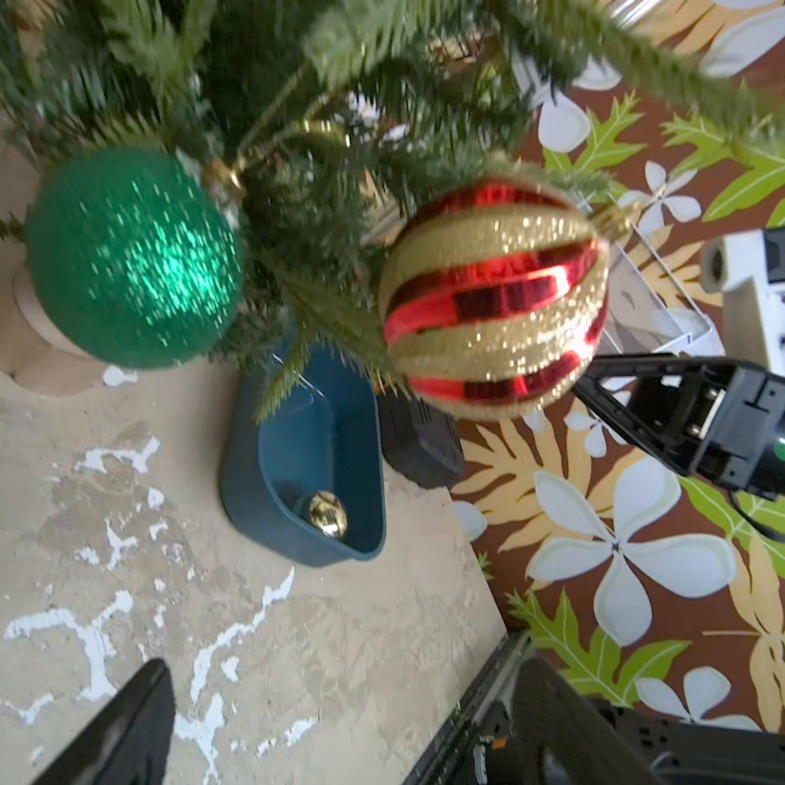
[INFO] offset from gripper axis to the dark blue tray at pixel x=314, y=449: 3.6 centimetres to the left and 18.3 centimetres down.
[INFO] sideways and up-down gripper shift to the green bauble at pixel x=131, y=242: 5.3 centimetres to the left and 7.2 centimetres up.
